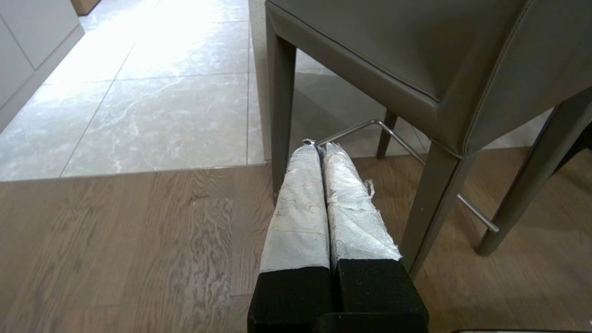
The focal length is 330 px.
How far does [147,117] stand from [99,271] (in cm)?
62.9

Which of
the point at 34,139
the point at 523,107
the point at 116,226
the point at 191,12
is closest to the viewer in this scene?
the point at 523,107

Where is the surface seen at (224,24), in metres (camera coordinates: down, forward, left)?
(-0.796, 1.868, 0.402)

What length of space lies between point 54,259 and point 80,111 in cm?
66.3

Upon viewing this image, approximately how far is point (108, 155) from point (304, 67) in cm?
90.4

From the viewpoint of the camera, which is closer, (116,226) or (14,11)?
(116,226)

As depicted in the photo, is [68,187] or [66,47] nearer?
[68,187]

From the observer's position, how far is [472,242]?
0.885m

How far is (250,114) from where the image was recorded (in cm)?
127.2

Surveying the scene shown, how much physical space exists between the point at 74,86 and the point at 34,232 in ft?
2.529

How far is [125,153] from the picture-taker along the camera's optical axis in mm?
1110

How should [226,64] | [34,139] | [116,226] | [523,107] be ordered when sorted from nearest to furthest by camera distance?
1. [523,107]
2. [116,226]
3. [34,139]
4. [226,64]

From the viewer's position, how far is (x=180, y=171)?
1.056 metres

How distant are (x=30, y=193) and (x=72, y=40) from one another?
104.5 centimetres

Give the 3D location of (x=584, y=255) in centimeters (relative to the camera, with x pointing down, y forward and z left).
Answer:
(22.9, 85.7, -73.9)

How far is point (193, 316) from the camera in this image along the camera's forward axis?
74.3cm

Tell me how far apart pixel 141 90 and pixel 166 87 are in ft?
0.337

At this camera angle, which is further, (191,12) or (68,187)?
(191,12)

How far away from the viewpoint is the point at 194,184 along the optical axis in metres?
1.019

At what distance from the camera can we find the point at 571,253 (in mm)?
862

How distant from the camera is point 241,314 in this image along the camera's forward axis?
2.462 feet

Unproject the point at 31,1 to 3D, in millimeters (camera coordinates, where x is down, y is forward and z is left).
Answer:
(-709, 1403, 1135)

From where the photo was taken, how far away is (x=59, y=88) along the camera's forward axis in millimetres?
1396
